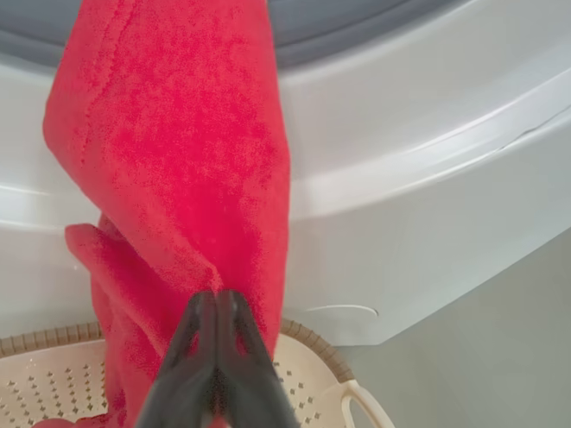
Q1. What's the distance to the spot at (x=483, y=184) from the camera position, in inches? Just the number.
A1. 9.4

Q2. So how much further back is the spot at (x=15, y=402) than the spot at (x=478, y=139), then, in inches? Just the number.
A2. 1.8

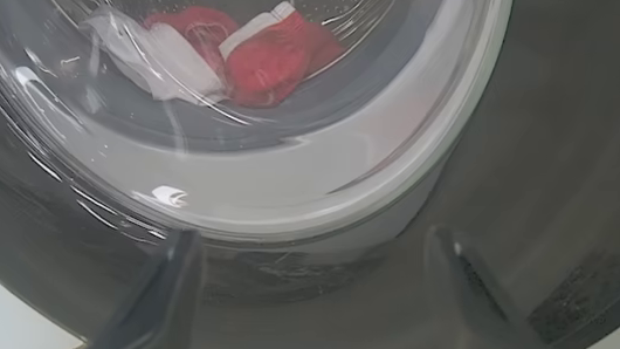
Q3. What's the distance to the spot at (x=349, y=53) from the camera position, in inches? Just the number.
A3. 18.3

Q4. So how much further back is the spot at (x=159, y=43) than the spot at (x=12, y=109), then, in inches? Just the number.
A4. 3.8

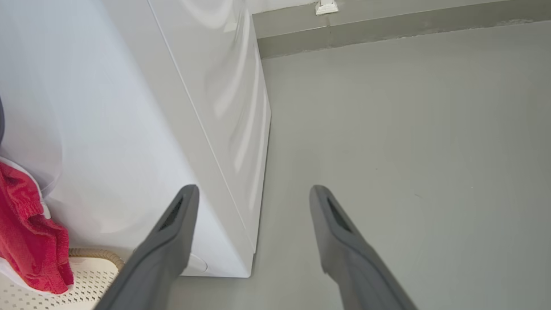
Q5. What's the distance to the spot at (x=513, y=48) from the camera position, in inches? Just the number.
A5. 33.7

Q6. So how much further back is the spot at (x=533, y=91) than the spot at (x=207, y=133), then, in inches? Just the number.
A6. 15.7

